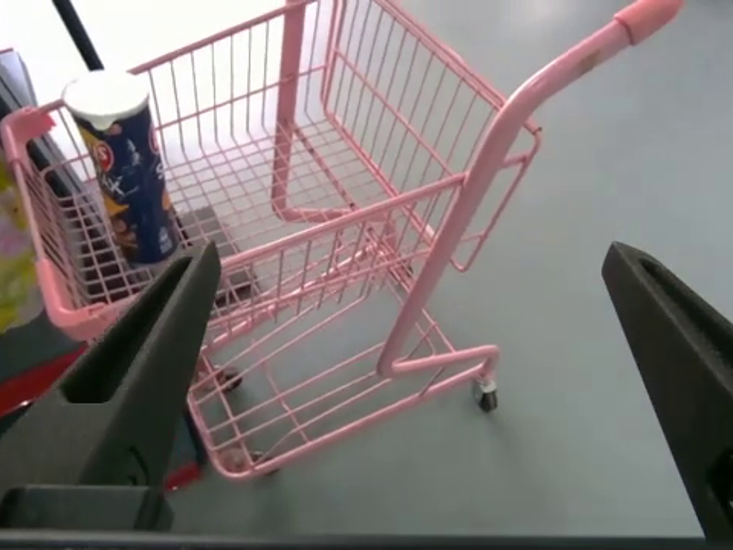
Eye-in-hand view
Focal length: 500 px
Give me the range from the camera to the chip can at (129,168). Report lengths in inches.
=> I'd estimate 18.5 in.
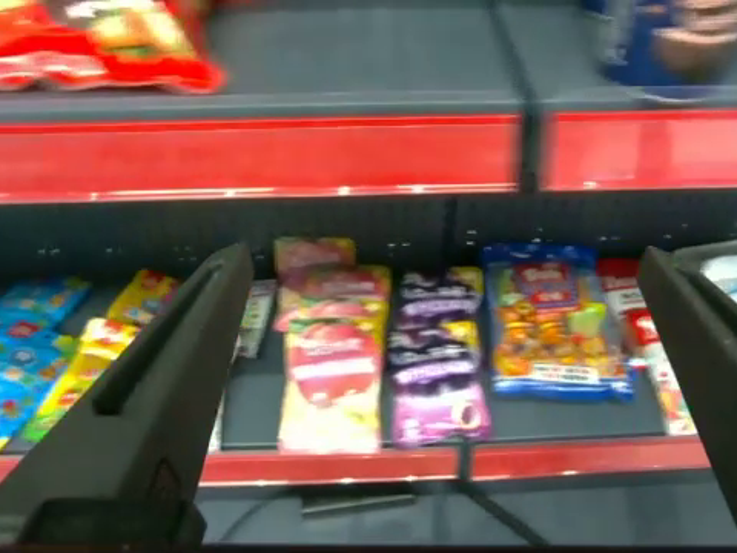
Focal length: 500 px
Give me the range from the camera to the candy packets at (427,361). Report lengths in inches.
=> I'd estimate 24.2 in.
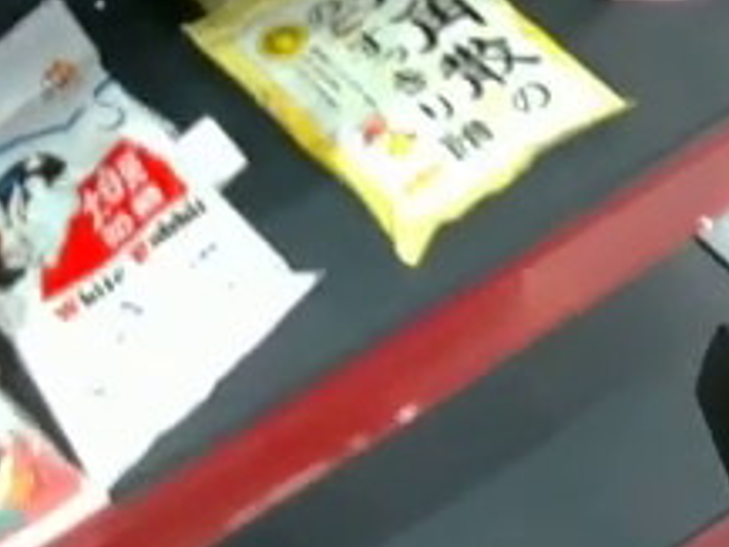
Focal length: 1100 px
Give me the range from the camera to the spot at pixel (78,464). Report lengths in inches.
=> I'd estimate 18.9 in.
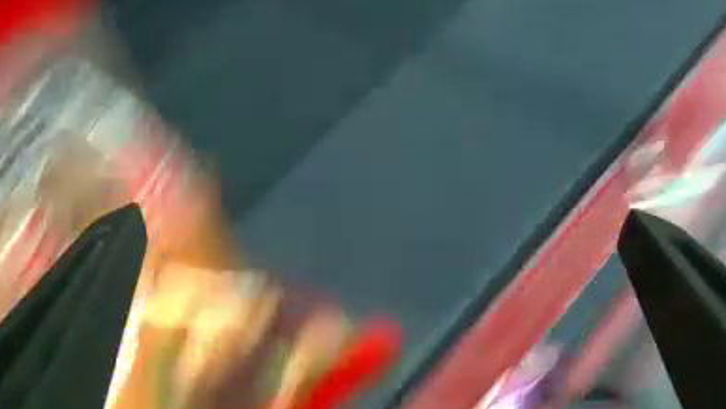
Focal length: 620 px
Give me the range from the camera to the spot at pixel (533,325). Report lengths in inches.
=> I'd estimate 11.5 in.
